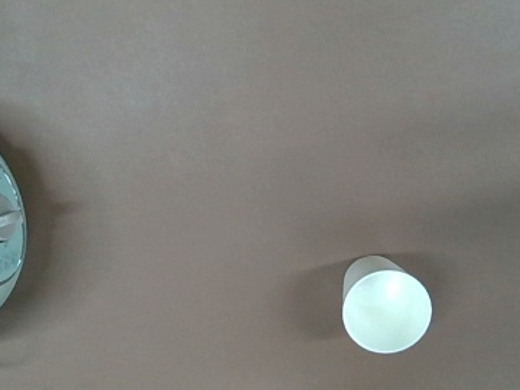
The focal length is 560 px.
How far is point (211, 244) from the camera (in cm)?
56.7
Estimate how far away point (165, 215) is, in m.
0.563
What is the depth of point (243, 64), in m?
0.529
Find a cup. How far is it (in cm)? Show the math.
Location: (386, 304)
Opposite edges: (343, 304), (431, 304)
Size in the image = 431 - 343 = 88 px
Real size ≈ 7.7 cm
Distance = focal length × real size / size in the image = 560 × 7.7 / 88 = 49.0 cm
